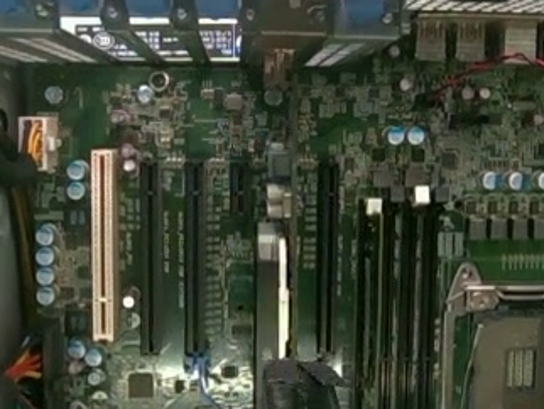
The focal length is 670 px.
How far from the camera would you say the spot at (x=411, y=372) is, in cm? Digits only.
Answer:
32.3
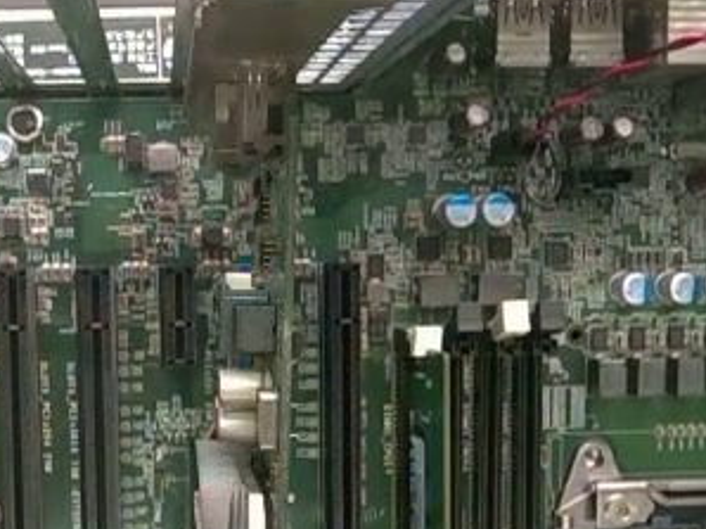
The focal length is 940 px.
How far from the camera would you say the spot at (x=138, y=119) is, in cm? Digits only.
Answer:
23.2
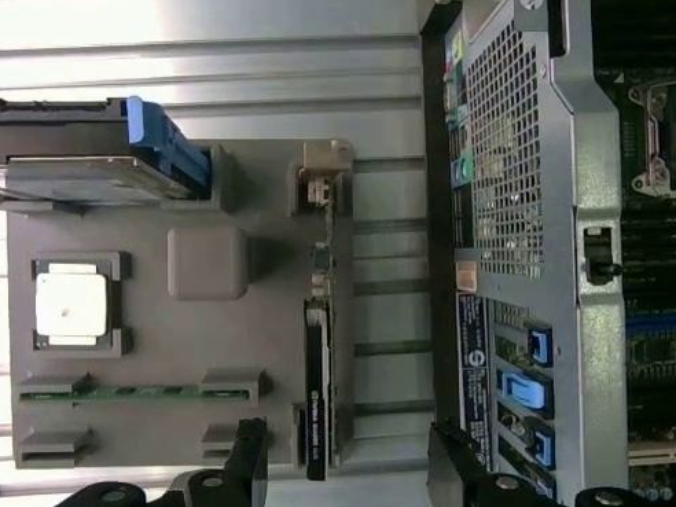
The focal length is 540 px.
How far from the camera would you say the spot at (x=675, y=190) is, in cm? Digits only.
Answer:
34.4
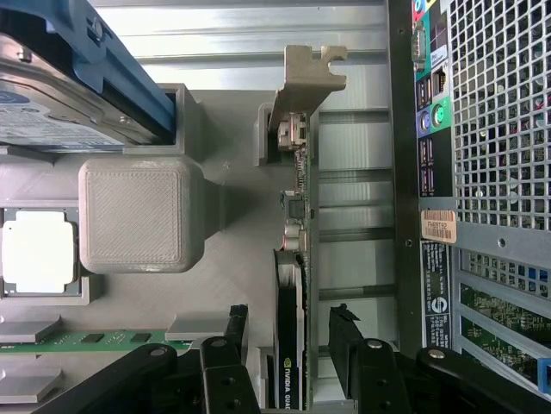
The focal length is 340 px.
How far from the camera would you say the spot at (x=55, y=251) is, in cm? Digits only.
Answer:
20.3
